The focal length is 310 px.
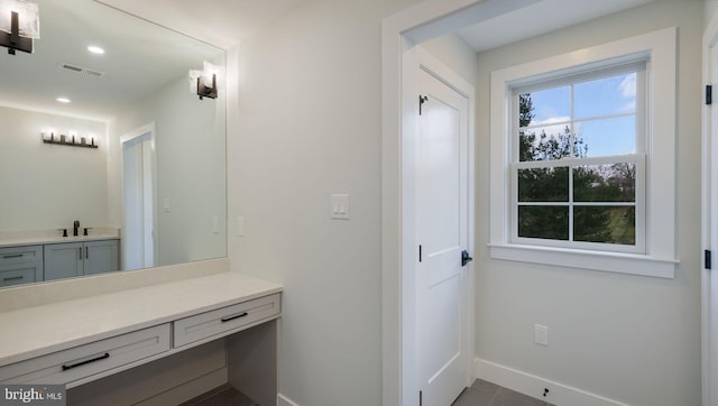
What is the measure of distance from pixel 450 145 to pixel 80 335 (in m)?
2.09

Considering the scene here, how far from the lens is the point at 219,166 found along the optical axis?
2350 mm

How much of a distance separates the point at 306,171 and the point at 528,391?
209 centimetres

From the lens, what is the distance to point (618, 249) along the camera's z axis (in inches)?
76.4

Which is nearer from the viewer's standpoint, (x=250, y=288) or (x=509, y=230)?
(x=250, y=288)

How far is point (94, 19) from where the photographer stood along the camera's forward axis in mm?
1776

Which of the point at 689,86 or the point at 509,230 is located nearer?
the point at 689,86

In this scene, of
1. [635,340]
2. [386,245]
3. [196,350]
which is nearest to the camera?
[386,245]

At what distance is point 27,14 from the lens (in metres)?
1.52

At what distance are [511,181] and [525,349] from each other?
3.89ft

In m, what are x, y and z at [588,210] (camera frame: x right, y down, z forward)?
(1.50, 0.05, 2.05)

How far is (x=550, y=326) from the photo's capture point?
2088 millimetres

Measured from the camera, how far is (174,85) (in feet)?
7.09

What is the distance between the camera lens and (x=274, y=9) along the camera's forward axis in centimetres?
184

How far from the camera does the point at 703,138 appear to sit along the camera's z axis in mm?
1568

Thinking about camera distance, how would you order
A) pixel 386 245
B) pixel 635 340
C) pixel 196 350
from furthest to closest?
pixel 196 350 → pixel 635 340 → pixel 386 245

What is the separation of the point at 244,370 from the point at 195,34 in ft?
7.61

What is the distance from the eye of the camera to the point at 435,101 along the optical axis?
6.25 feet

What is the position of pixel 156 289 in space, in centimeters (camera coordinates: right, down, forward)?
(-121, 52, 188)

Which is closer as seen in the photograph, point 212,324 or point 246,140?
point 212,324

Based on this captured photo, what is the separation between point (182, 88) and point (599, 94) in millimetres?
2796

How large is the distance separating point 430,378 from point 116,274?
1.93 metres

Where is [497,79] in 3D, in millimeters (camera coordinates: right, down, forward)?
(1016, -909, 2309)
